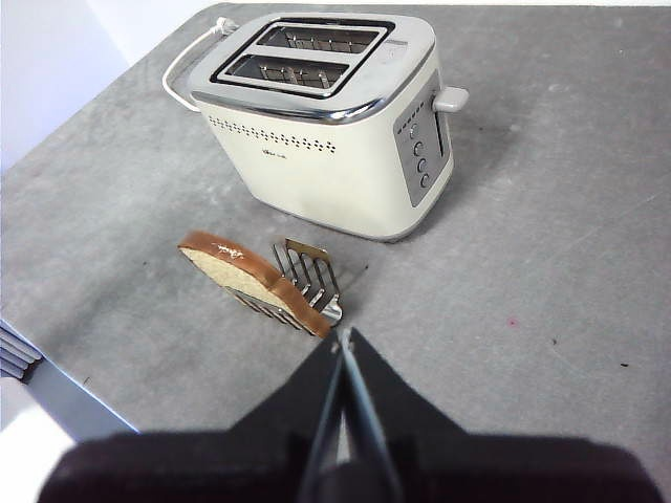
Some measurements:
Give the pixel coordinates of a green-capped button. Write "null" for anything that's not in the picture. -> null
Where in the image can you see a button? Write "null" for anything that's not in the picture. -> (450, 101)
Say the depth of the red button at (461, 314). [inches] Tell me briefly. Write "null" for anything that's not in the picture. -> null
Find a toaster. Give the pixel, then the depth in inches. Write "null" for anything that's not in the picture. -> (324, 168), 17.4 in
Depth of the spot at (511, 330) from the viewer (inches)? Tell me briefly. -> Looks like 16.4 in.
